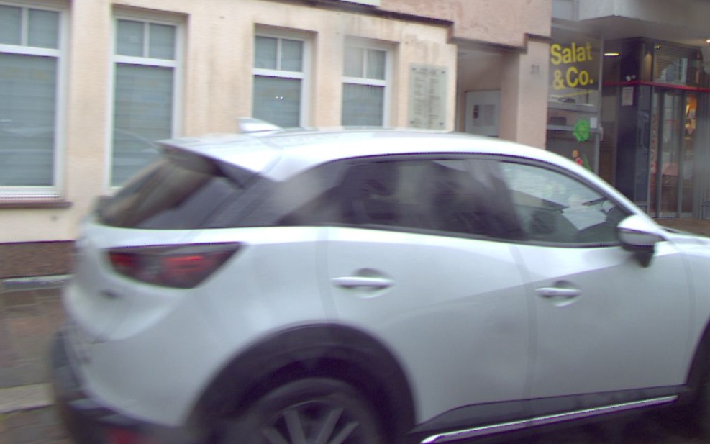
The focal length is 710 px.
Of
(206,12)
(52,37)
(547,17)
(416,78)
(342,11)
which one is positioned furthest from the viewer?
(547,17)

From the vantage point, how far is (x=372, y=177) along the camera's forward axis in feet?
9.52

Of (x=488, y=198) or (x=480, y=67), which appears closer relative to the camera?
(x=488, y=198)

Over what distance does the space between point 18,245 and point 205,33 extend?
266 centimetres

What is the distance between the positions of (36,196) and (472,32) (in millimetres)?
5553

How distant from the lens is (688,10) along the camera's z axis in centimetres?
1047

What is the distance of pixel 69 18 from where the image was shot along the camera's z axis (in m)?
6.59

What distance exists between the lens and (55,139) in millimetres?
6810

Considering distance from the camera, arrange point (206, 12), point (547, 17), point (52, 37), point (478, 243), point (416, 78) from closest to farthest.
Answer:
1. point (478, 243)
2. point (52, 37)
3. point (206, 12)
4. point (416, 78)
5. point (547, 17)

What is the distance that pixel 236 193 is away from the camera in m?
2.67

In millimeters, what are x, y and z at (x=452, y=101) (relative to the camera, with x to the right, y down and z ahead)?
(1491, -1767, 10667)

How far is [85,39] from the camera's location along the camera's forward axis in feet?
21.9

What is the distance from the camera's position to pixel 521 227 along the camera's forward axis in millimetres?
3205

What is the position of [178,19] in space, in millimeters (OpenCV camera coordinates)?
(-1837, -2016, 7229)

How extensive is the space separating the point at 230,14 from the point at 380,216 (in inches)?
205

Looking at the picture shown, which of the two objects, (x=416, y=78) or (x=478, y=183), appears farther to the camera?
(x=416, y=78)

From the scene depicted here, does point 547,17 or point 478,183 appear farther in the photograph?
point 547,17

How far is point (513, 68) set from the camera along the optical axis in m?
9.57

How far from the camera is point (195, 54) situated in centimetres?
724

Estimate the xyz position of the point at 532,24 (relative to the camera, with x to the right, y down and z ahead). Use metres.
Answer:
(2.48, -2.63, 9.60)

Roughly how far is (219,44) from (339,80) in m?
1.58

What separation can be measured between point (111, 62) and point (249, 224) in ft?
16.9

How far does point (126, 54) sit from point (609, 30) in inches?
324
